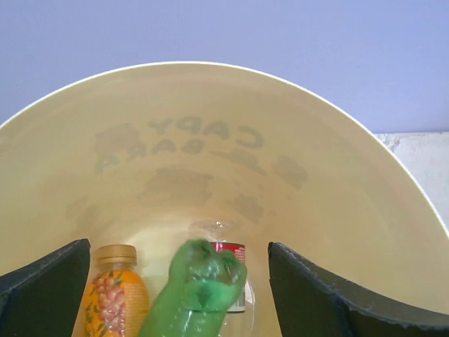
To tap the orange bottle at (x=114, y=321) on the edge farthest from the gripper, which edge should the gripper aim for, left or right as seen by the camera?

left

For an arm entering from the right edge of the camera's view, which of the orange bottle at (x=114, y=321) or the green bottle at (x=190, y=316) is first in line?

the green bottle

